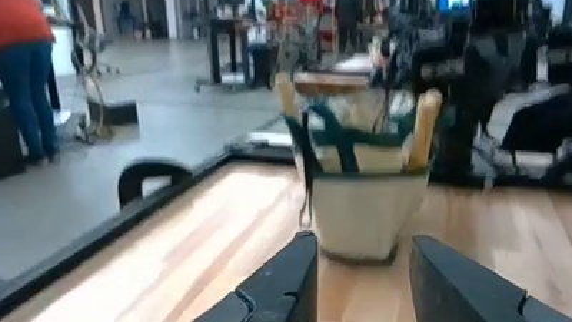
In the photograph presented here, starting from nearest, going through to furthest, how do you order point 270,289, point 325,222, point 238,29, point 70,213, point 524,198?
point 270,289, point 325,222, point 524,198, point 70,213, point 238,29

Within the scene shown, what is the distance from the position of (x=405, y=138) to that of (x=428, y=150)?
0.126 feet

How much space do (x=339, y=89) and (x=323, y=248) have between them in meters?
1.330

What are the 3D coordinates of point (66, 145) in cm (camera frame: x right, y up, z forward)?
(-181.6, 12.7, 400.8)

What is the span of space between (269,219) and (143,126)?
4.180 m

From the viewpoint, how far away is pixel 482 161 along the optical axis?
707 mm

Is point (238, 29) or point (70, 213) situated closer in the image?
point (70, 213)

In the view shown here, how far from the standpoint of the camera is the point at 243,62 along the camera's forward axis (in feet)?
17.975

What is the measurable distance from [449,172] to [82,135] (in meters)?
4.033

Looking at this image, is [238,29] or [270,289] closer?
[270,289]

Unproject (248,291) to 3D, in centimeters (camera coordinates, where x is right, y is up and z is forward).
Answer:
(-0.6, -2.1, 7.5)

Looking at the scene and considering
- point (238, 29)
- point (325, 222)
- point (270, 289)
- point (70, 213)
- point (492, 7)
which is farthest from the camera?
point (238, 29)

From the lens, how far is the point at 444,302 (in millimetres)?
80

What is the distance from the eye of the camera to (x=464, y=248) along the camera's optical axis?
0.501 metres

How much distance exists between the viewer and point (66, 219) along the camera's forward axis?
2.639 m

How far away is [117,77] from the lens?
537.1cm

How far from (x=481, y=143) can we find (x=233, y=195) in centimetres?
38.3

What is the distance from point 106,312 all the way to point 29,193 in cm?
298.3

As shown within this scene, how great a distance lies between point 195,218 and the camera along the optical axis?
1.972 ft

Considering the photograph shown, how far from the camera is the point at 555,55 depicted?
1.632 feet

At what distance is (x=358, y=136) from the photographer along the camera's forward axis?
39.5 cm

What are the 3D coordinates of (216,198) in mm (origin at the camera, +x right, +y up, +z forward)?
(-97, -53, 664)

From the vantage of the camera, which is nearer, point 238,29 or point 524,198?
point 524,198
